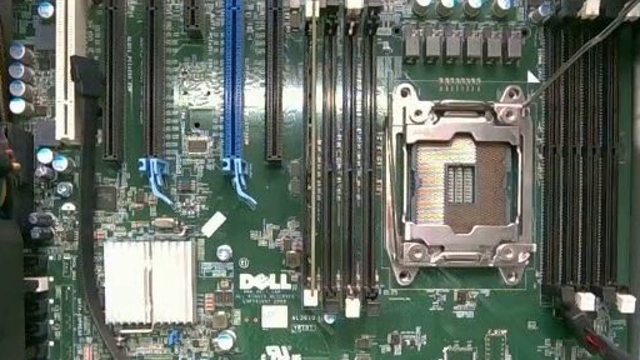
Prompt: Sliding the heatsink at <149, 276> away from the CPU socket at <460, 155>? Push it right or left, as the camera sees it?
Response: left

Prompt: Moving from the CPU socket at <460, 155> to the heatsink at <149, 276>, does the horizontal pixel coordinate increase?
Response: no

Prompt: Pulling a blind down over this picture from the top, which disappears first: the CPU socket at <460, 155> or the heatsink at <149, 276>?
Response: the CPU socket

